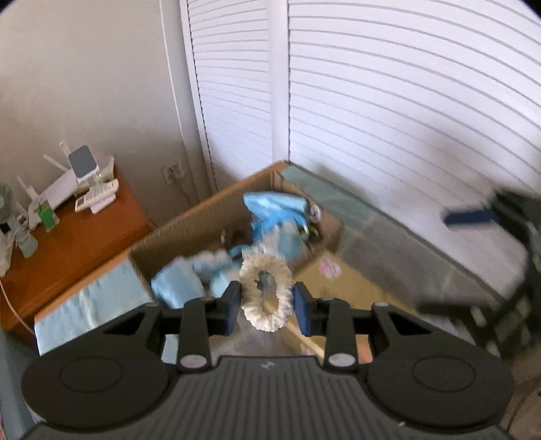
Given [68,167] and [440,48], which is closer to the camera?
[440,48]

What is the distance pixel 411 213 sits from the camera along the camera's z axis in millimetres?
356

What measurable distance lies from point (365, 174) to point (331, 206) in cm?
8.2

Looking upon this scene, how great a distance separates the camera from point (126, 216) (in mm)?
500

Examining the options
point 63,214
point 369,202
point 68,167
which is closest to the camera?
point 369,202

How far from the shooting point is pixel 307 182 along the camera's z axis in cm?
44.9

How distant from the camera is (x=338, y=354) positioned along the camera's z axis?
0.207 feet

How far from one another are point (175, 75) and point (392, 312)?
0.885 metres

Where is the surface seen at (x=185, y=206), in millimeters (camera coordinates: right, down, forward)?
(-355, -93, 1052)

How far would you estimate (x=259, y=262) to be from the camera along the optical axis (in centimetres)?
14.6

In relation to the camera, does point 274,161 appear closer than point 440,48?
No

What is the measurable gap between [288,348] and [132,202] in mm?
482

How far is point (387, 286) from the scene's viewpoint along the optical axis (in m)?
0.288

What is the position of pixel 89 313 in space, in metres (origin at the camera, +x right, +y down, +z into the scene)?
(-0.253, 0.121, 0.277)

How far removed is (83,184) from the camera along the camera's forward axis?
1.817ft

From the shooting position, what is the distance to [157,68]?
2.102 feet

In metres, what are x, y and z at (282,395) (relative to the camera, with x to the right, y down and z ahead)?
(0.003, 0.038, 0.048)

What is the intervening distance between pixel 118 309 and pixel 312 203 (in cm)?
29.5

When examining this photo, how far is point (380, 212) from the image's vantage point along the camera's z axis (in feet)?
1.337

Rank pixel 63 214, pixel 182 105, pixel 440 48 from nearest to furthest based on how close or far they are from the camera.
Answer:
pixel 440 48 → pixel 63 214 → pixel 182 105

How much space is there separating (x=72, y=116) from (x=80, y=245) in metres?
0.428

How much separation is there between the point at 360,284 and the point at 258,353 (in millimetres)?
131

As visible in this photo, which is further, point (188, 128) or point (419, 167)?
point (188, 128)
